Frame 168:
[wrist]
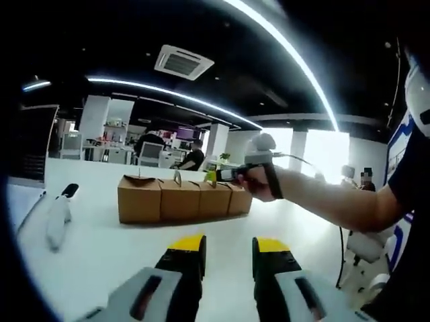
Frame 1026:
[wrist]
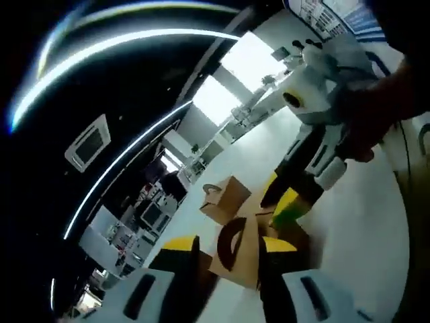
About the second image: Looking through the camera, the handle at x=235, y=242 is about sixteen centimetres away.
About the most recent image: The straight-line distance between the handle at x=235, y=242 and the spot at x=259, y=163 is thirty-eight centimetres.
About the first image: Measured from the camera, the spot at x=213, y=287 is fifteen centimetres away.
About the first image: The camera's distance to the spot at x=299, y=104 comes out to three hundred eight centimetres.
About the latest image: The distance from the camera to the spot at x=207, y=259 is twenty-six centimetres.
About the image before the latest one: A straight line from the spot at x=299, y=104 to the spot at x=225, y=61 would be two hundred twenty-four centimetres long.
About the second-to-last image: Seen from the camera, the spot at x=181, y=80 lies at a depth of two hundred seventy-four centimetres.
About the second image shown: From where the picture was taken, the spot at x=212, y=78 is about four hundred thirteen centimetres away.
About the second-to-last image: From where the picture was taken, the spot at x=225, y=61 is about one hundred ninety-nine centimetres away.
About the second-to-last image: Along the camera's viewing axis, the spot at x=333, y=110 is two hundred fifty-nine centimetres out.
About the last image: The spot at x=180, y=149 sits five hundred sixty-six centimetres from the camera.
